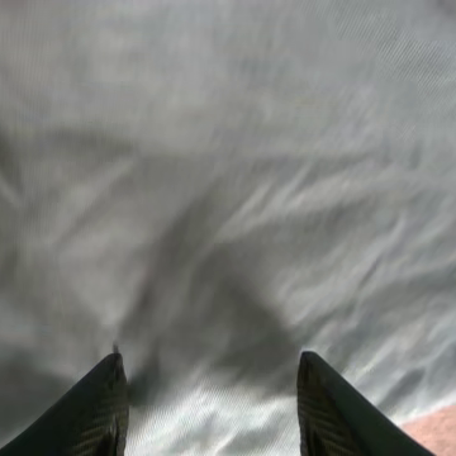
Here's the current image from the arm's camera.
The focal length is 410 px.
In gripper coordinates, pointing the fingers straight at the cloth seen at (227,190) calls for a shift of 0.004 m to the right and 0.037 m up.
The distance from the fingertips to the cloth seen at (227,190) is 0.043 m.
